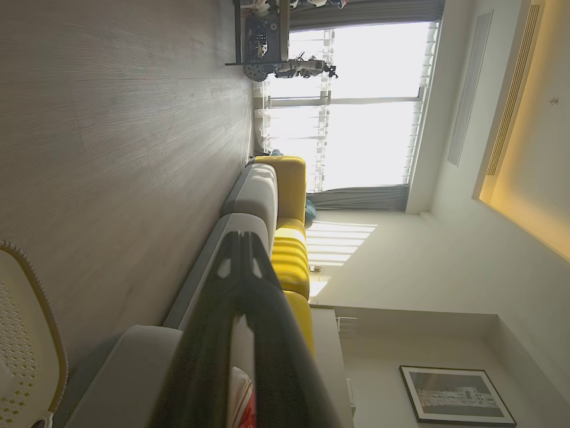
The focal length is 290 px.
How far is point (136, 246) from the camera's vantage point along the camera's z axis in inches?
35.53

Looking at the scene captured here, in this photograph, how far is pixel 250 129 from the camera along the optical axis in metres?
3.564

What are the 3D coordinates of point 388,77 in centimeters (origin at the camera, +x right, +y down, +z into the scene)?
(136.7, -182.1, 396.1)

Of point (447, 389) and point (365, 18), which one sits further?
point (365, 18)

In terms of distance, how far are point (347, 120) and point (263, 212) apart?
2.635 meters

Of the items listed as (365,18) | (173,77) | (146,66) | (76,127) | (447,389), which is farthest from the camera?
(365,18)

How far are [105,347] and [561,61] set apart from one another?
3.872 meters

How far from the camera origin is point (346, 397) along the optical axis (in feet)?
5.894

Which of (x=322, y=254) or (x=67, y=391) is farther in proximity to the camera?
(x=322, y=254)

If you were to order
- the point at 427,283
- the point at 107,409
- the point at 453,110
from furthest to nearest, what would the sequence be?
the point at 453,110 > the point at 427,283 > the point at 107,409

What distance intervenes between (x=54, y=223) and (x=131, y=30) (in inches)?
25.97

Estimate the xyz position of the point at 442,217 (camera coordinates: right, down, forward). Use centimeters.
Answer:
(220.1, 5.1, 434.6)

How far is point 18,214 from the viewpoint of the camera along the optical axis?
46.9 cm

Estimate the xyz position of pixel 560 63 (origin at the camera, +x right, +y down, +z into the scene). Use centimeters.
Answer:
(243.2, -133.3, 267.0)

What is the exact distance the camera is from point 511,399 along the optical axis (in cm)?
238.1

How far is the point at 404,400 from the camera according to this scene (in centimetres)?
224.5

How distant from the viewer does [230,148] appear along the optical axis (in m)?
2.414

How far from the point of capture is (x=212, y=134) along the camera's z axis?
5.971 ft

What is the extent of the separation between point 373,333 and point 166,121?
8.281 ft

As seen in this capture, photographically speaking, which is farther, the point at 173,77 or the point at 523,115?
the point at 523,115

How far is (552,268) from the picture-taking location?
2598 millimetres

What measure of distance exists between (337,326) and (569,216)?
221.0 cm

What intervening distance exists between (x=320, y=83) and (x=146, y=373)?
157.91 inches
